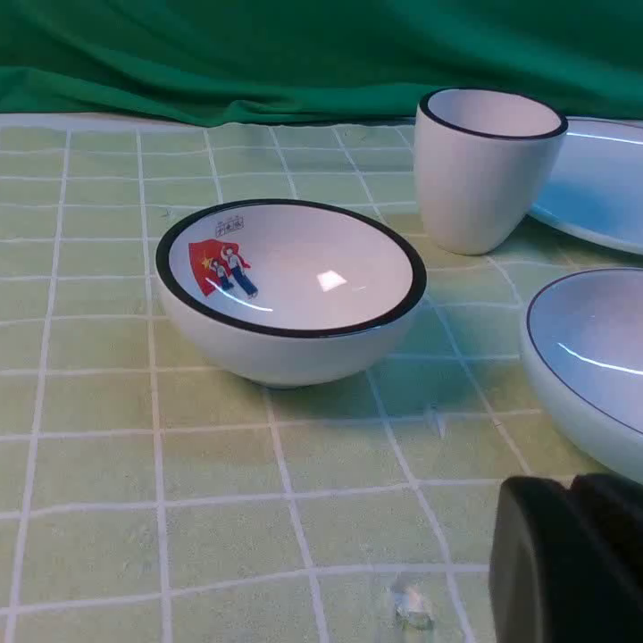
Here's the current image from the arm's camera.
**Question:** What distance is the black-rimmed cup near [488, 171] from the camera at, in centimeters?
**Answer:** 40.4

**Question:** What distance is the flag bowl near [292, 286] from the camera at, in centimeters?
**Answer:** 37.9

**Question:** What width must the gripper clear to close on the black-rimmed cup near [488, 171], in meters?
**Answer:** 0.067

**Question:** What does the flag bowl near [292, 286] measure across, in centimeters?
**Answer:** 10.3

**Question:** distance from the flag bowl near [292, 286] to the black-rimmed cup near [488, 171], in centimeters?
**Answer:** 11.8

